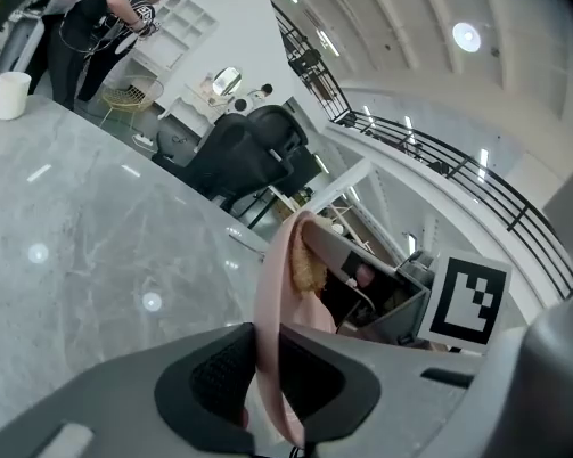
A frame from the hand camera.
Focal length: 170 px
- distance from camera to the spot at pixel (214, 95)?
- 2397 millimeters
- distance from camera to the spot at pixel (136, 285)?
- 214 millimeters
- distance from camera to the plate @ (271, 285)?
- 104 millimeters
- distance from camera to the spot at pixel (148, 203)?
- 338 millimeters
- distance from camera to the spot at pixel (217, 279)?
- 383 millimeters
